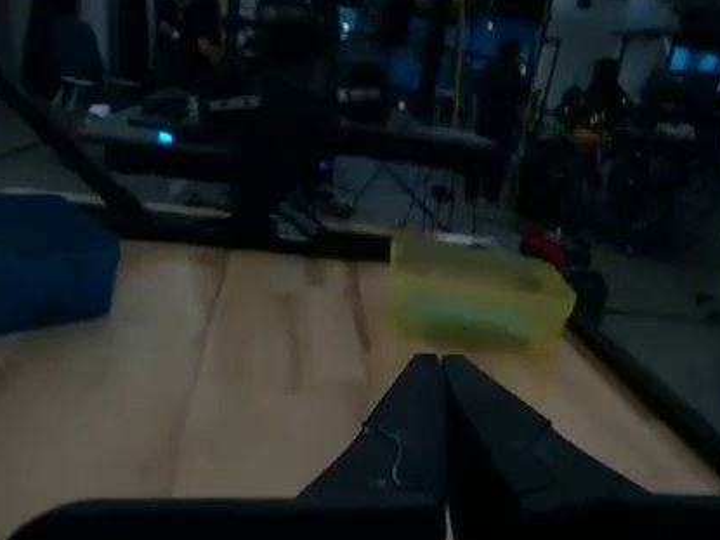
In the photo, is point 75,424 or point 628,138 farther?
point 628,138

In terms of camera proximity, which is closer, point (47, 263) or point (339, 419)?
point (339, 419)

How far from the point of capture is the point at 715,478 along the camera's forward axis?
398mm

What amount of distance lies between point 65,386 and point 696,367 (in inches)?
114.50

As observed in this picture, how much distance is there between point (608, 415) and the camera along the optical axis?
461 millimetres

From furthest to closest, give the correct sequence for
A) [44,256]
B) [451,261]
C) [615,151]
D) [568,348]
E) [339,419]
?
[615,151] > [451,261] > [568,348] > [44,256] > [339,419]

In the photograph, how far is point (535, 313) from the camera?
53.1 centimetres

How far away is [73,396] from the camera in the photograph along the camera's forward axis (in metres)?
0.392

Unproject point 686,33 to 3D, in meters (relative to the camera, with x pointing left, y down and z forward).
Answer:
(-2.287, -1.653, 3.853)

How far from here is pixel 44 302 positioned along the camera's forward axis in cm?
46.8

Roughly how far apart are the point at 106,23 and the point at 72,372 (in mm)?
4615

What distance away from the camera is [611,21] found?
417.8 cm

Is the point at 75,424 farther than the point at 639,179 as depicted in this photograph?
No

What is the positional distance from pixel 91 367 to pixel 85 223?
0.185 metres

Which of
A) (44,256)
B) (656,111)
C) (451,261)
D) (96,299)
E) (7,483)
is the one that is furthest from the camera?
(656,111)

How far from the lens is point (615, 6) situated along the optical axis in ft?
13.570

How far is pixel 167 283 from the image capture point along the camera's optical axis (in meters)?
0.596

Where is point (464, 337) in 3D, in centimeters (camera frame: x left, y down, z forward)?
(-10.3, 6.7, 55.0)

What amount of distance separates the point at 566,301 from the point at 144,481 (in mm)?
391

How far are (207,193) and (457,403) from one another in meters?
0.911

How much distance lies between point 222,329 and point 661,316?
3310 mm

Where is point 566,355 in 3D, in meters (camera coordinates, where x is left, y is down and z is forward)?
(-0.212, 0.087, 0.565)

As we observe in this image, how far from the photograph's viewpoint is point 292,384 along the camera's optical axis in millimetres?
443
